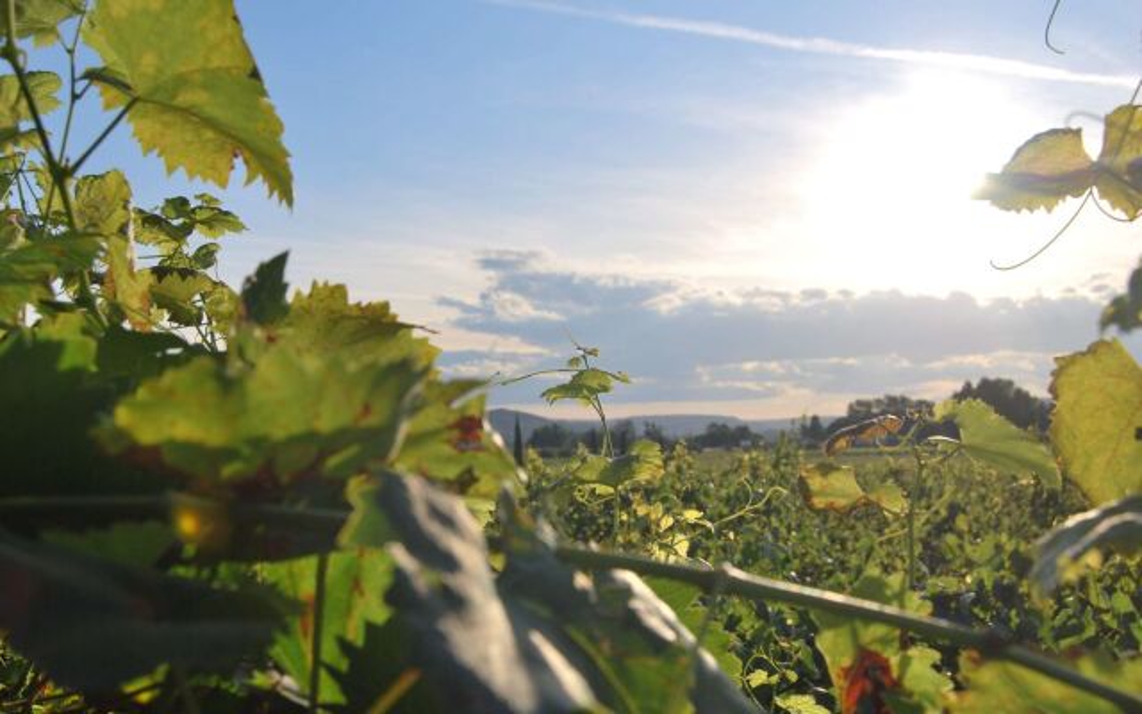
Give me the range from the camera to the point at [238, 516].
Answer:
about 0.738 m
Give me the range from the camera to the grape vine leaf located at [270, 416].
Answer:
about 0.716 m
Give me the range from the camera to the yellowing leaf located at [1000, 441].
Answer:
about 1.114 m
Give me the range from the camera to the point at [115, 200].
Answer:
about 1.299 m
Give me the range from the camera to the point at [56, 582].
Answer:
about 0.709 m
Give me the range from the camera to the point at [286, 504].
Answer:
about 0.746 m
